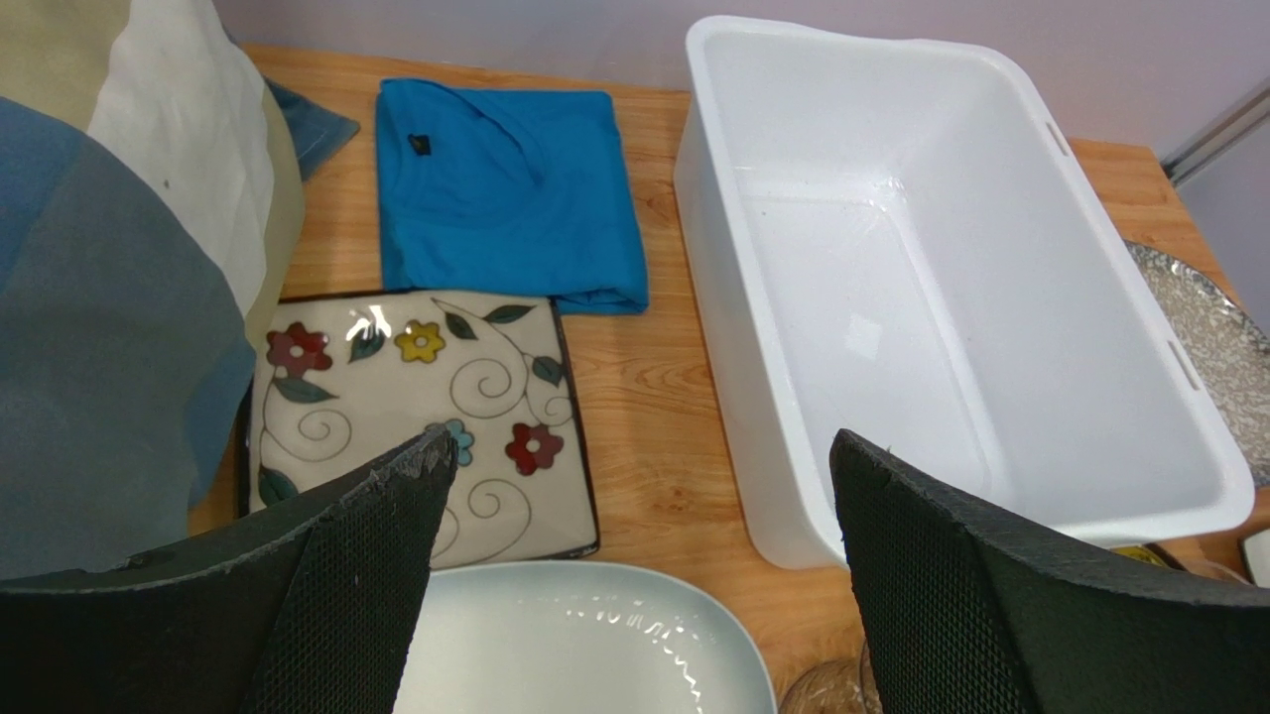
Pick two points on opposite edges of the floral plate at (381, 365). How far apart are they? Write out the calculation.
True span ~ 21.5 cm
Edges: (248, 439), (578, 421)
Apparent span = sqrt((578 - 248)**2 + (439 - 421)**2) = 330 px
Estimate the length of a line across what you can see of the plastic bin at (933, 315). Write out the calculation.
True span ~ 31.9 cm
Edges: (703, 325), (1120, 242)
Apparent span = sqrt((1120 - 703)**2 + (325 - 242)**2) = 425 px
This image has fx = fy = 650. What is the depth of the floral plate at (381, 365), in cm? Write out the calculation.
Depth = focal length * true span / apparent span = 650 * 21.5 / 330 = 42.3 cm
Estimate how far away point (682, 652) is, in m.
0.411
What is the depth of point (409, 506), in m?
0.121
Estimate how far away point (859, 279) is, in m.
0.605
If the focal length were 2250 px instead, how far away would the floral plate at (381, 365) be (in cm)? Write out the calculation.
Depth = focal length * true span / apparent span = 2250 * 21.5 / 330 = 146.6 cm
